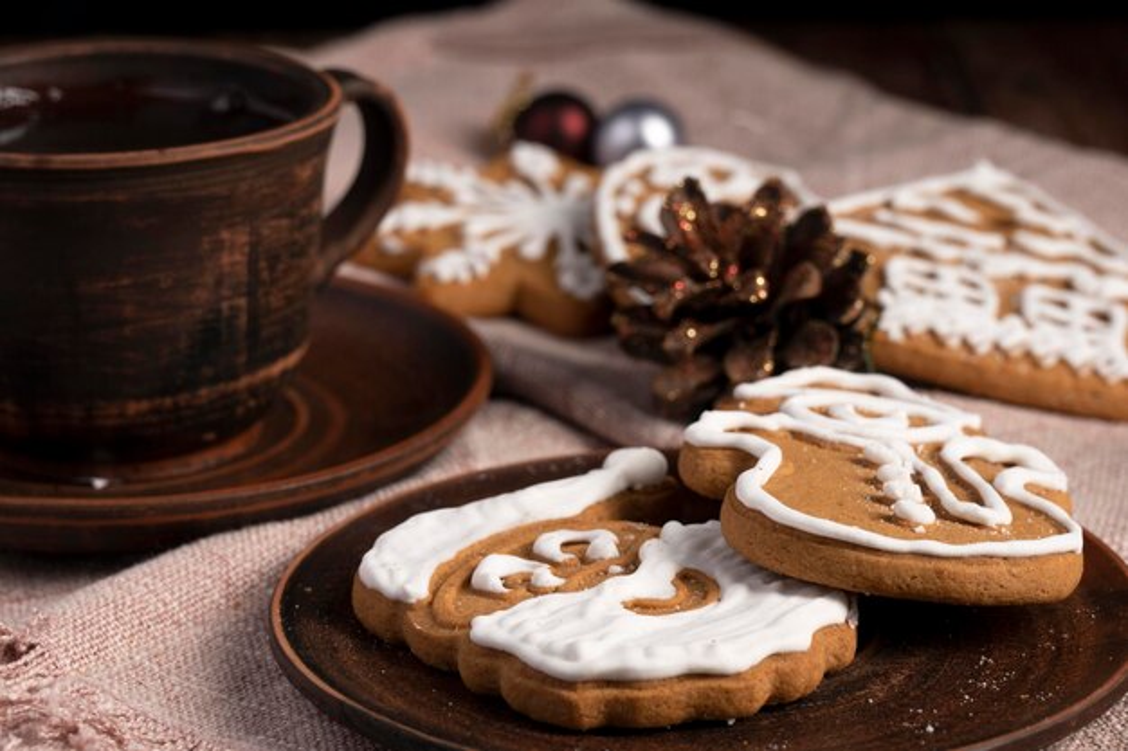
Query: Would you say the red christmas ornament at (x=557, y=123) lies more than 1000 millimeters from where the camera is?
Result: No.
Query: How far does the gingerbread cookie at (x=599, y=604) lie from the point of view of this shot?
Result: 43.8 centimeters.
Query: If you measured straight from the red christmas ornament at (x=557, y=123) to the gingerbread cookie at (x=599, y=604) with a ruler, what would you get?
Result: 32.2 centimeters.
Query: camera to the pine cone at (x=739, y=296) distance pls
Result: 55.5 centimeters.
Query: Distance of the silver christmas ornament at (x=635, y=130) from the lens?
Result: 73.8 centimeters.
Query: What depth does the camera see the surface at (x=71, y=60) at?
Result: 54.9 centimeters.
